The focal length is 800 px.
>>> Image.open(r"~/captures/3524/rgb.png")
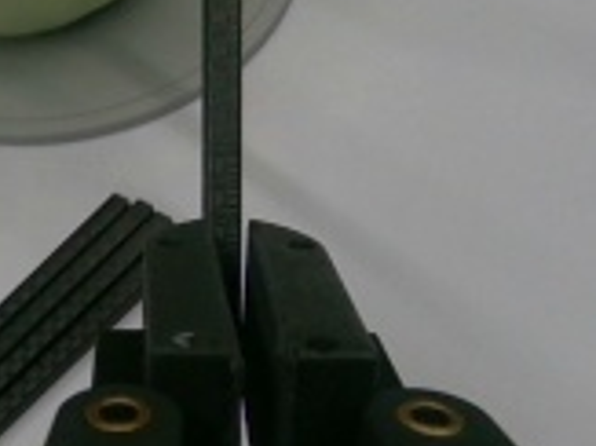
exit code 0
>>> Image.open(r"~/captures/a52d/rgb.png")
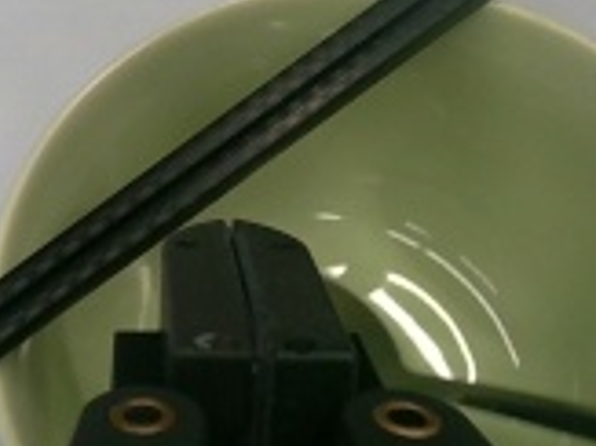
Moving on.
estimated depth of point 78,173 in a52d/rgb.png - 14.2 cm
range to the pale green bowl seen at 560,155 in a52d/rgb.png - 16.3 cm
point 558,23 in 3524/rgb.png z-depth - 25.5 cm
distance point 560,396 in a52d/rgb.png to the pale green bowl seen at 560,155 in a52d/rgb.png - 4.7 cm
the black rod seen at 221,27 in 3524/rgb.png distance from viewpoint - 11.6 cm
